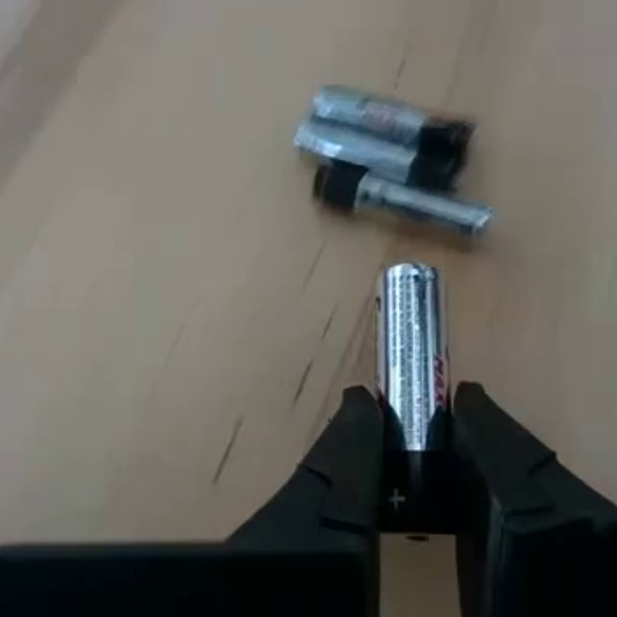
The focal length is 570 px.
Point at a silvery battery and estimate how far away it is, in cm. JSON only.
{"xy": [410, 283], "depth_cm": 10.9}
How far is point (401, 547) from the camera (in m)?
0.112
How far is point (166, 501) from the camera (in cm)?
12.0
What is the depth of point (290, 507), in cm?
6.5
